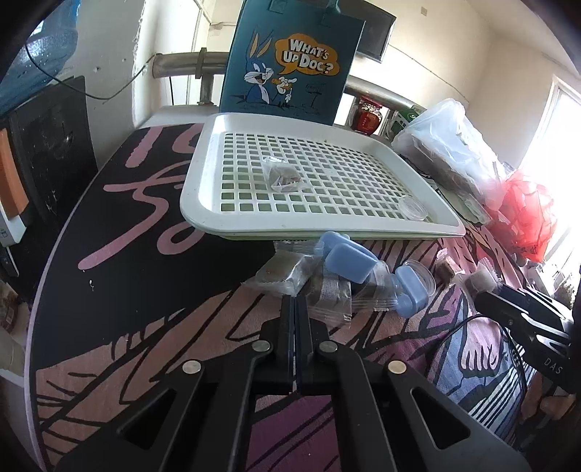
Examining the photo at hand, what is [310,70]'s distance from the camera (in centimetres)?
36.4

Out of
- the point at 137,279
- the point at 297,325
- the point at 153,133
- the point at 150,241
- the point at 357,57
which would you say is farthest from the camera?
the point at 357,57

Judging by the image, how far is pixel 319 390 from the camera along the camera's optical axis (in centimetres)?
6.4

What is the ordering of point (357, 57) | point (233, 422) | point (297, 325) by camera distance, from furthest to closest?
1. point (357, 57)
2. point (297, 325)
3. point (233, 422)

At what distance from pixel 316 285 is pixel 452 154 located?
0.53m

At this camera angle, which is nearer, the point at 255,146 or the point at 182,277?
the point at 182,277

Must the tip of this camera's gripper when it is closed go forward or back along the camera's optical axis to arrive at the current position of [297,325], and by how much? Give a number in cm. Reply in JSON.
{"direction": "back", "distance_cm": 3.5}

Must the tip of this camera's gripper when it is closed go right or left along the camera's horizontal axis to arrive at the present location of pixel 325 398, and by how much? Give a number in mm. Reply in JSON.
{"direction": "right", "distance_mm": 20}

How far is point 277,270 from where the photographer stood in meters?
0.14

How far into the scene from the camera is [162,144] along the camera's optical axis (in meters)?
0.25

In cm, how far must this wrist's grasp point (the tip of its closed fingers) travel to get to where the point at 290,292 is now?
0.6

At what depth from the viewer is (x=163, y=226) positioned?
162 millimetres

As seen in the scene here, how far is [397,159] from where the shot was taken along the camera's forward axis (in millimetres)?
337

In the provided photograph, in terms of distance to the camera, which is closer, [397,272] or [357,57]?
[397,272]

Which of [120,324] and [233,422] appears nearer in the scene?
[233,422]

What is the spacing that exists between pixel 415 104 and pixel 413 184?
0.47 metres

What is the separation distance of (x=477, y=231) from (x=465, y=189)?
0.429 feet

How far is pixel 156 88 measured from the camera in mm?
364

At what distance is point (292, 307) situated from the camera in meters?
0.11

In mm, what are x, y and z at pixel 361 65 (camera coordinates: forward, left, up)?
(1239, -533, 1360)

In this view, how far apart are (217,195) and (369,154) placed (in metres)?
0.30

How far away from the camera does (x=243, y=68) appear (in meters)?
0.33

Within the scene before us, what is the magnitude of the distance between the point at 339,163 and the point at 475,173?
38.3 cm

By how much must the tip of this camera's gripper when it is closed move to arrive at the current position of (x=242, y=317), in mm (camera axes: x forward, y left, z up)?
(1, 30, -11)

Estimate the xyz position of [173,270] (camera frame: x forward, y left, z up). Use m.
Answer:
(0.139, 0.082, -0.019)

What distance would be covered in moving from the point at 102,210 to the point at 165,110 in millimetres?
360

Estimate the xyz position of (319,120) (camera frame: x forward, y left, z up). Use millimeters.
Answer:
(445, -61, 276)
